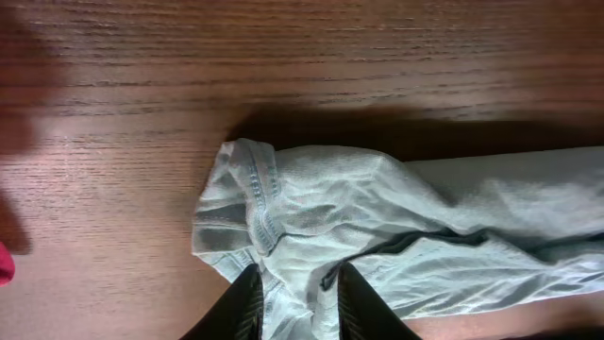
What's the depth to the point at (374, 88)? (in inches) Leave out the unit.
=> 5.0
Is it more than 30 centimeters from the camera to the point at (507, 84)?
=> no
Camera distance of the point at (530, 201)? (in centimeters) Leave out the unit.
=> 14.0
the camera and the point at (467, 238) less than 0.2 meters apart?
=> yes
